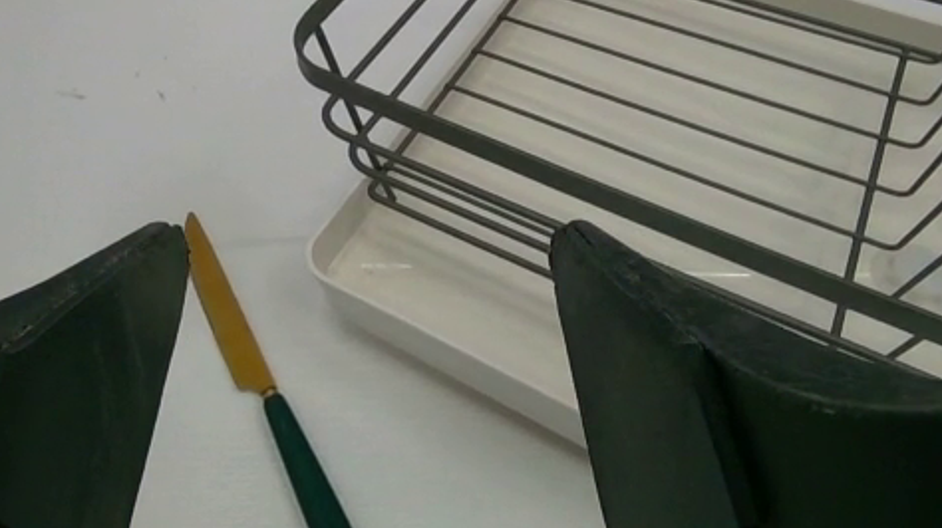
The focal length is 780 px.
**Move the knife at 322,515, not the camera: which way, horizontally, gets it centred in the image?**
Right

**State whether the fingertips appear to the right or left of the white tray at 456,306 in the image.**
Left

**In the image, should the knife at 322,515 move up or down to reach the white tray at 456,306?**
Up

